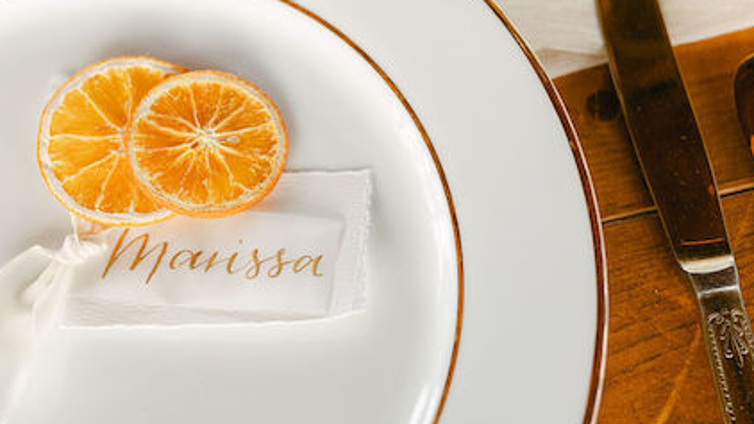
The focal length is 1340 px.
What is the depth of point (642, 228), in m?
0.41
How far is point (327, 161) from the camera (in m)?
0.41
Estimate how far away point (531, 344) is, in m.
0.38
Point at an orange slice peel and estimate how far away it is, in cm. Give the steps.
Location: (99, 142)
Endpoints: (93, 222), (108, 59)
Span in the image = sqrt((108 - 93)**2 + (222 - 59)**2) = 164 px
Actual span ~ 4.9 cm
Distance from the camera = focal length * actual span / span in the image = 1340 * 4.9 / 164 = 40.0 cm
